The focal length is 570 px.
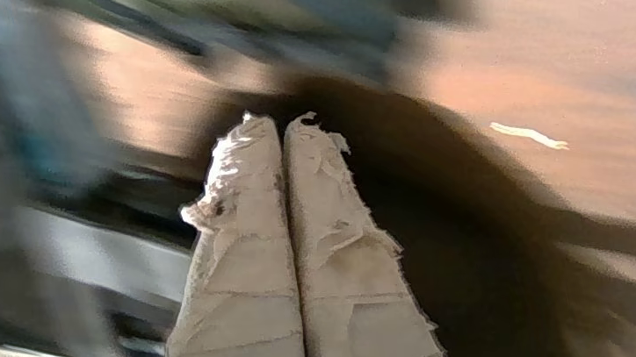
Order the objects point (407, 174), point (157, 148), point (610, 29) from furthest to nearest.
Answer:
point (157, 148) → point (407, 174) → point (610, 29)

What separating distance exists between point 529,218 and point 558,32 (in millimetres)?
190

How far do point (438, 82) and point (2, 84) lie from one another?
0.611 m

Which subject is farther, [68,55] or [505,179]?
[68,55]

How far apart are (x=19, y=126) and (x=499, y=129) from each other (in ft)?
2.149

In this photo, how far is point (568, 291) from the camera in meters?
0.607

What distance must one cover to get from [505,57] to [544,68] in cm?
3.0

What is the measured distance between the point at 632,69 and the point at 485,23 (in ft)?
0.354

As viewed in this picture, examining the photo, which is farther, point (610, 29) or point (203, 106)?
point (203, 106)

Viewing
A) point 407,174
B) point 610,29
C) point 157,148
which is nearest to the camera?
point 610,29

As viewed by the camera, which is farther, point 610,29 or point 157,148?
point 157,148

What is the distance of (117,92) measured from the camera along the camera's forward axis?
29.93 inches

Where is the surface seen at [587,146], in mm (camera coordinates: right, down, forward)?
(217, -26, 503)

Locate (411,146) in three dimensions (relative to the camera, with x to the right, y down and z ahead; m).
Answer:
(0.090, -0.033, 0.586)

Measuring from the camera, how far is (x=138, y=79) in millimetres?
723

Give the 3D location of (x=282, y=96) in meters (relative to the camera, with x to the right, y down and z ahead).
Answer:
(-0.041, -0.090, 0.627)

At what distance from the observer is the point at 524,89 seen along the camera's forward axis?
497 millimetres

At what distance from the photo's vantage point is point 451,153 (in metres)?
0.569

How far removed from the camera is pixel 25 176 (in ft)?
2.672

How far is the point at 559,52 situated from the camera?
46.5 centimetres

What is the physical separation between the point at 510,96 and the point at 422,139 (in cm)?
9.7

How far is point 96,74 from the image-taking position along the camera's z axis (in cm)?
76.1

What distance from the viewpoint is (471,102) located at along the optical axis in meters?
0.526
